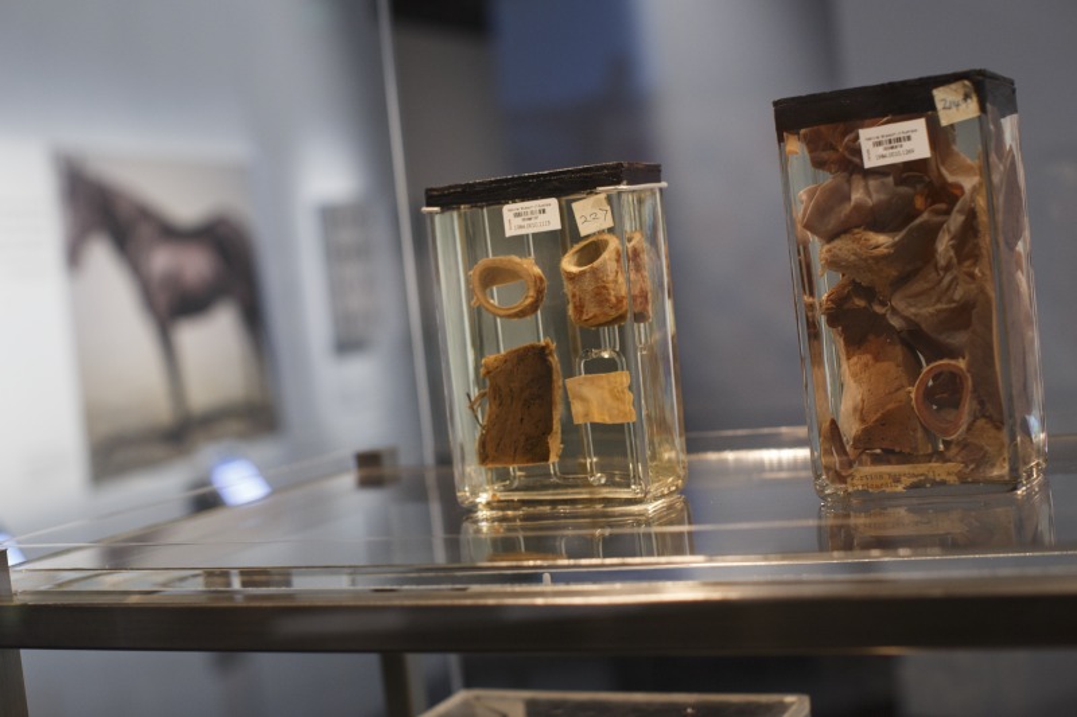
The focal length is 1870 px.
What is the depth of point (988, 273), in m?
1.02
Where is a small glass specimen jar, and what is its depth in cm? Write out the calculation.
Pixel: (912, 284)
Edge pixels: (895, 82), (936, 490)
Size in pixels = √((936 - 895)² + (490 - 82)²) = 410 px
Real size ≈ 22.5 cm
Depth = focal length × real size / size in pixels = 1870 × 22.5 / 410 = 102.6 cm
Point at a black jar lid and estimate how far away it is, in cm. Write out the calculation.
Pixel: (890, 100)
Edge pixels: (774, 113), (1011, 86)
Size in pixels = √((1011 - 774)² + (113 - 86)²) = 239 px
Real size ≈ 13.1 cm
Depth = focal length × real size / size in pixels = 1870 × 13.1 / 239 = 102.5 cm
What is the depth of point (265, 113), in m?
1.50
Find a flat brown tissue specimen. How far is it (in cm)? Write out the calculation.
Pixel: (874, 374)
Edge pixels: (844, 279), (895, 449)
Size in pixels = √((895 - 844)² + (449 - 279)²) = 177 px
Real size ≈ 9.9 cm
Depth = focal length × real size / size in pixels = 1870 × 9.9 / 177 = 104.6 cm
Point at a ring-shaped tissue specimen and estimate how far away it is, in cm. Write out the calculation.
Pixel: (595, 283)
Edge pixels: (593, 237), (599, 326)
Size in pixels = √((599 - 593)² + (326 - 237)²) = 89 px
Real size ≈ 5.2 cm
Depth = focal length × real size / size in pixels = 1870 × 5.2 / 89 = 109.3 cm
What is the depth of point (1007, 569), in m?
0.89
